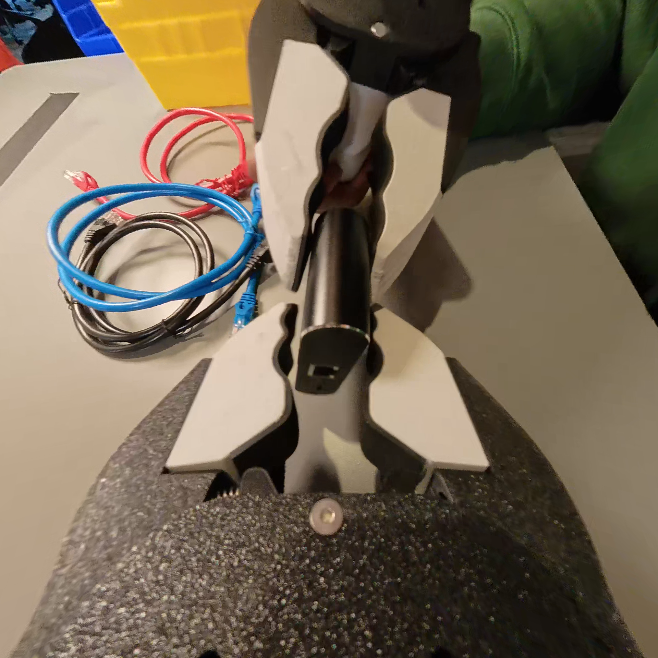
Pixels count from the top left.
Input: Report the point-to-point distance between the surface at (77, 394) and the surface at (76, 0). (in mm) Digits only.
Output: 681
Input: Looking at this photo, what's the depth of the black switch near (334, 267) in mm? Digits only.
Output: 89
Input: Roughly how far is the black switch near (334, 267) from the surface at (341, 636) in the actual scene in mm? Digits only.
Output: 81
Input: What depth would a depth sensor at the camera report for the yellow bin near (185, 49) in mm? Digits only.
Output: 287
Input: Which one is closer to the lens, the grey table near (89, 409) or the surface at (121, 41), in this image?
Output: grey table near (89, 409)
Input: Report the point-to-point distance between the yellow bin near (185, 49) and the grey table near (89, 409). (in mm) Digits only.
Output: 360
Input: Which of the surface at (255, 45) and the surface at (76, 0) is at the greater distance from the camera?
Output: surface at (76, 0)
